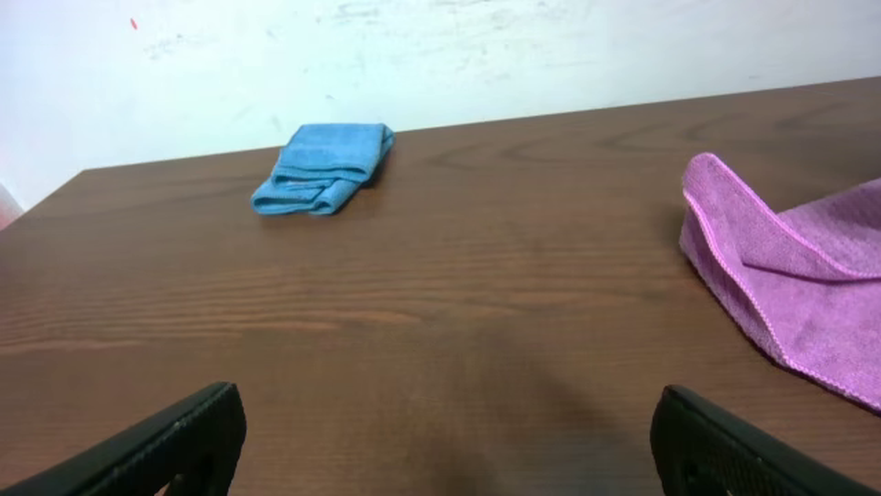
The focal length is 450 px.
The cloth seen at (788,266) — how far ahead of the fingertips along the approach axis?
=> Around 20.4 centimeters forward.
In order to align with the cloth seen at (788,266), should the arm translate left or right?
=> From what I can see, right.
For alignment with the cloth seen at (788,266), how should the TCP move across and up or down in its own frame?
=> Go 24.3 centimeters right and 7.6 centimeters down.
